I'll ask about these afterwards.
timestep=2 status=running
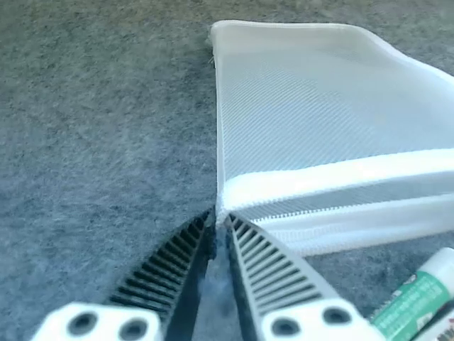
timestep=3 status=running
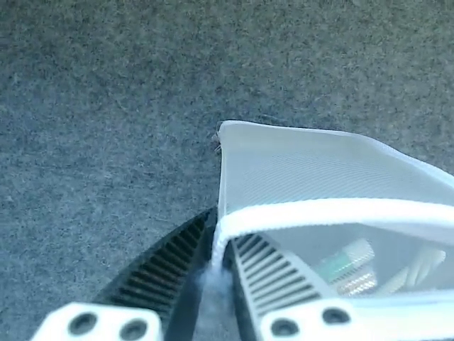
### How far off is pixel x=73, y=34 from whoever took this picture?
312 millimeters

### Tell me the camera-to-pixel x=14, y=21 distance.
315 millimeters

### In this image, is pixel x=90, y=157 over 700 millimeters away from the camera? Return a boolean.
false

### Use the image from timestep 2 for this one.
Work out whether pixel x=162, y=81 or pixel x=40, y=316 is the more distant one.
pixel x=162, y=81

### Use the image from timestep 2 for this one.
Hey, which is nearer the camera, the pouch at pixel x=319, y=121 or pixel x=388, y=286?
pixel x=388, y=286

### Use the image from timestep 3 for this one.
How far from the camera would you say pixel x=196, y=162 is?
301 millimeters

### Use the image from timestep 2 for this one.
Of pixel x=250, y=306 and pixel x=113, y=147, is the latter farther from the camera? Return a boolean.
true

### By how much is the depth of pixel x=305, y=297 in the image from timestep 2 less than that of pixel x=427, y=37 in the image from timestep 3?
225 millimeters

